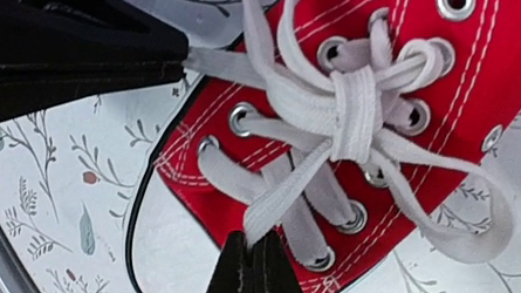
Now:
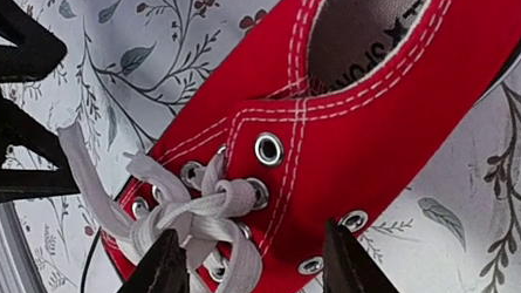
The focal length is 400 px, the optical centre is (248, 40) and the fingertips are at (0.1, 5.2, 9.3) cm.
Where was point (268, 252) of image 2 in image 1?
[456, 127]
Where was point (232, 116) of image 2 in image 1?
out of view
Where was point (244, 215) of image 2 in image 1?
[430, 84]
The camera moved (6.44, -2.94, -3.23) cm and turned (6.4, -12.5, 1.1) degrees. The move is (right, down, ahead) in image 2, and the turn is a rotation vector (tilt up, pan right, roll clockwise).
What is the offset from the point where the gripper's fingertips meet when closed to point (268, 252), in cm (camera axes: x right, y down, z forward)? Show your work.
Same point in image 1: (456, 127)
Lens distortion: too large to triangulate
Depth by eye ≈ 10.2 cm
Right of the camera ≈ 0.6 cm
Down from the camera ≈ 6.0 cm
From the fingertips = (right, down, depth) − fingertips = (0.6, 6.0, 10.2) − (0.1, 5.2, 9.3) = (0.5, 0.8, 0.9) cm
Between the fingers? maybe
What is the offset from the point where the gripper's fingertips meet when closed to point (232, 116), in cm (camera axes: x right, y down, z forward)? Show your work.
Same point in image 1: out of view, so can't triangulate
Depth by eye ≈ 11.4 cm
Right of the camera = (x − centre x) × depth ÷ focal length = (232 − 248) × 11.4 ÷ 400 = -0.5 cm
Down from the camera = (y − centre y) × depth ÷ focal length = (116 − 40) × 11.4 ÷ 400 = 2.2 cm
From the fingertips = (right, down, depth) − fingertips = (-0.5, 2.2, 11.4) − (0.1, 5.2, 9.3) = (-0.6, -3.0, 2.1) cm
Between the fingers? no
